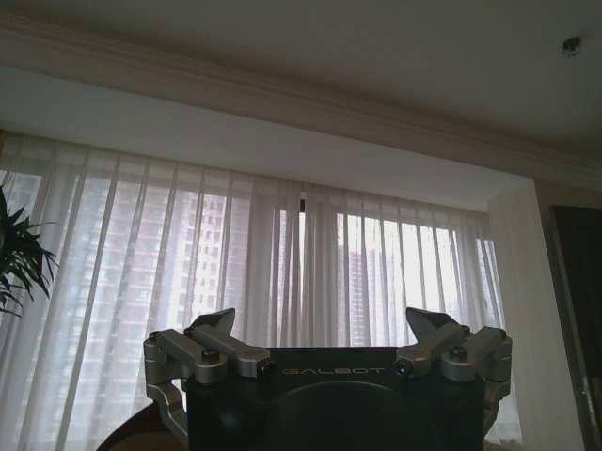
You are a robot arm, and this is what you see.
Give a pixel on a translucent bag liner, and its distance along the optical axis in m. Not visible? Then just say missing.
missing

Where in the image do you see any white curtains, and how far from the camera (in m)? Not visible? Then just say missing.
<282, 272>, 2.62 metres

